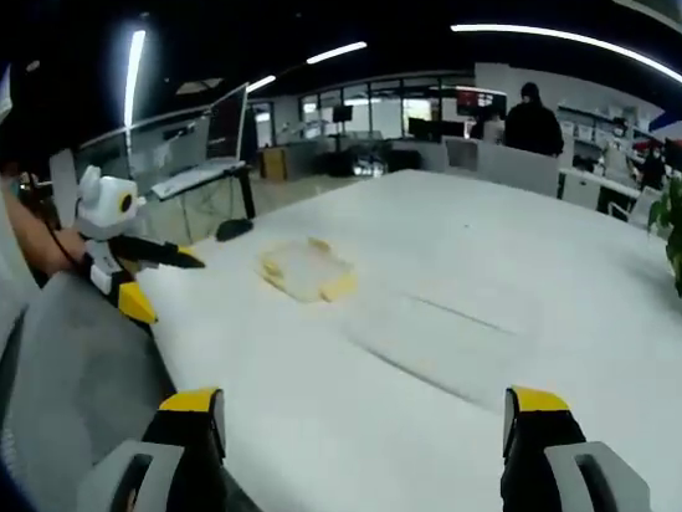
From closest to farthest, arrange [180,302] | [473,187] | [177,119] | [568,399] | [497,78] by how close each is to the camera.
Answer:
[568,399] < [180,302] < [473,187] < [497,78] < [177,119]

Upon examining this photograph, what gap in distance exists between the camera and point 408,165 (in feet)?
13.730

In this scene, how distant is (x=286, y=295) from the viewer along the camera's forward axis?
37.0cm

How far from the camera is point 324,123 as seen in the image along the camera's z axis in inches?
209.22

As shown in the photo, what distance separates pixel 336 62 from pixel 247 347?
6.403 metres

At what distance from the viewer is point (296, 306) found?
1.131ft

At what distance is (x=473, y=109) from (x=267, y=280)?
3.488 metres

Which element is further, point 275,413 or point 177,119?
point 177,119

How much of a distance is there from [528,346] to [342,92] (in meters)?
6.174

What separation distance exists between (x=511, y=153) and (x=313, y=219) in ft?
3.937

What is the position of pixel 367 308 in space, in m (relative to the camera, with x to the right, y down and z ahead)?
(0.033, 0.067, 0.327)

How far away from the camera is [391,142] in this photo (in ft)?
14.566

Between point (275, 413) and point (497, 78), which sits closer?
point (275, 413)

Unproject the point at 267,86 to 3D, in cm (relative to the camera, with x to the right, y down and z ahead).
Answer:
(-178.3, -397.4, 508.0)

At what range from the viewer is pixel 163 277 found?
44.9 cm

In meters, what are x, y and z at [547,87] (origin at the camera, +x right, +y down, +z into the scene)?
(3.628, -3.164, 2.907)

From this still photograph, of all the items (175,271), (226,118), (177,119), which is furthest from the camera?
(177,119)

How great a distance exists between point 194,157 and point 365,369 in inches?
239.81

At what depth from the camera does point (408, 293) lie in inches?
13.70

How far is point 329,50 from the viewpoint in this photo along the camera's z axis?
4096 mm

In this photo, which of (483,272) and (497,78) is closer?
(483,272)

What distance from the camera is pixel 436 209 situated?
659 mm

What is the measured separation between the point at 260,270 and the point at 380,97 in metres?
5.659
